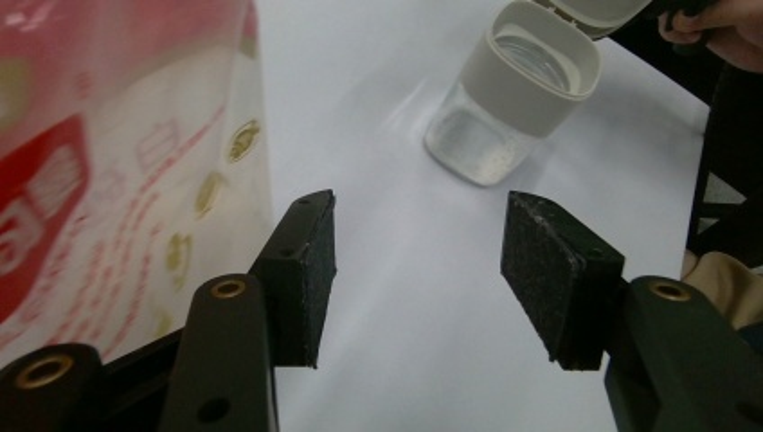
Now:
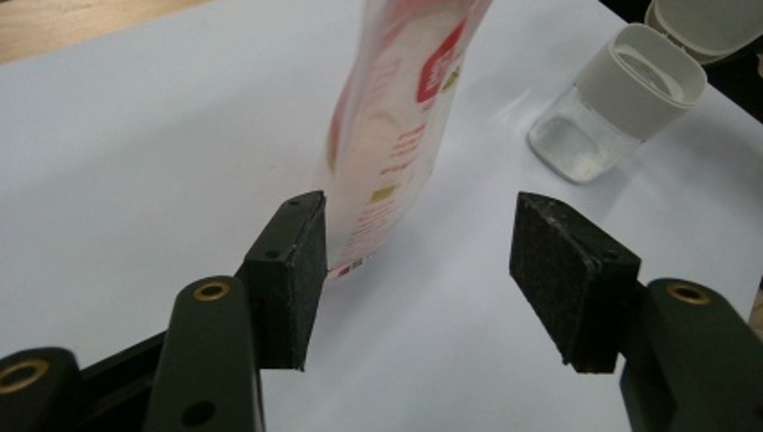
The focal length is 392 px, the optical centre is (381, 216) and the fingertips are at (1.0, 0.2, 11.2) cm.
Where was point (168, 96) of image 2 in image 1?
out of view
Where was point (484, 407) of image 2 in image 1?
out of view
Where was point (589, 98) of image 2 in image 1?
[476, 97]
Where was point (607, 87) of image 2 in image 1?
[494, 84]
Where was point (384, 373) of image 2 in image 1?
out of view
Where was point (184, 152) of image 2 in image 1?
out of view
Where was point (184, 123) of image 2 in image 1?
out of view
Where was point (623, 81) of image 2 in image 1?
[510, 77]
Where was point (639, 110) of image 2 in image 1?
[533, 108]
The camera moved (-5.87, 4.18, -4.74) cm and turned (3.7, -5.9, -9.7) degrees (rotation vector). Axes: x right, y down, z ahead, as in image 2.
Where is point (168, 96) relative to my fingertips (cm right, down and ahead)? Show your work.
In image 1: out of view, so can't triangulate
Estimated depth ≈ 27.5 cm
Right of the camera ≈ -15.1 cm
Down from the camera ≈ -8.5 cm
Offset = (right, down, depth) − fingertips = (-15.1, -8.5, 27.5) − (1.0, 0.2, 11.2) = (-16.1, -8.7, 16.3) cm
Between the fingers? no
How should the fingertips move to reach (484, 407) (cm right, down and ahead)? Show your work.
In image 1: out of view, so can't triangulate
Estimated depth ≈ 23.4 cm
Right of the camera = (x − centre x) × depth ÷ focal length = (484 − 381) × 23.4 ÷ 392 = 6.1 cm
Down from the camera = (y − centre y) × depth ÷ focal length = (407 − 216) × 23.4 ÷ 392 = 11.4 cm
Offset = (right, down, depth) − fingertips = (6.1, 11.4, 23.4) − (1.0, 0.2, 11.2) = (5.1, 11.2, 12.2) cm
Between the fingers? no
